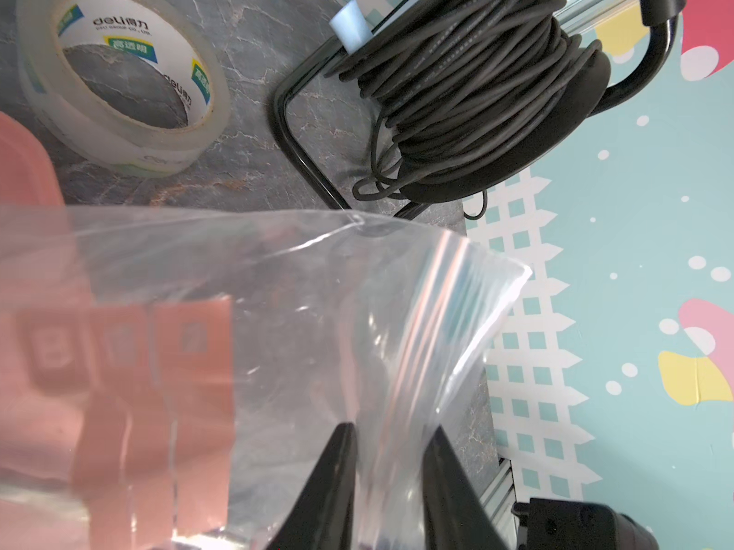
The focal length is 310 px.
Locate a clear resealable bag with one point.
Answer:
(324, 294)

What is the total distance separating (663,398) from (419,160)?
50.0 centimetres

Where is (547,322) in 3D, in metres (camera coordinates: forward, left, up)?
(0.543, -0.331, -0.081)

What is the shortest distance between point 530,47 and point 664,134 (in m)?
0.38

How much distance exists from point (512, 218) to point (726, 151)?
292 millimetres

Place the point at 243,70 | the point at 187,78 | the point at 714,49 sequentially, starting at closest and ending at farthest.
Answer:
the point at 187,78 → the point at 243,70 → the point at 714,49

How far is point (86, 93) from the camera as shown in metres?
0.17

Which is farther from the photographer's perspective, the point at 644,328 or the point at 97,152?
the point at 644,328

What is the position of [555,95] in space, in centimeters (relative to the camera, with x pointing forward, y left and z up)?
(23.8, -15.5, 13.8)

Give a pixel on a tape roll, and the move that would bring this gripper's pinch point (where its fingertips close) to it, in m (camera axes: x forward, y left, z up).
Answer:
[124,90], offset (0.130, 0.178, 0.171)

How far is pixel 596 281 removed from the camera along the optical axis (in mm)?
490

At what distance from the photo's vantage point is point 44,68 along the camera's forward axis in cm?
16.6

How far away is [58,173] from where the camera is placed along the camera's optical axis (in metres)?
0.20

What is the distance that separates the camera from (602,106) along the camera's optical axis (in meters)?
0.26

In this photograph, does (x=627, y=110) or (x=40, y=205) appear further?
(x=627, y=110)

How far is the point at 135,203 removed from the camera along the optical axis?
0.738 feet

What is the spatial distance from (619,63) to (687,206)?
24.1cm

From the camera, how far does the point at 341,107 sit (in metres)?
0.39

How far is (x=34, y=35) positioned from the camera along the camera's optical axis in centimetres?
16.3
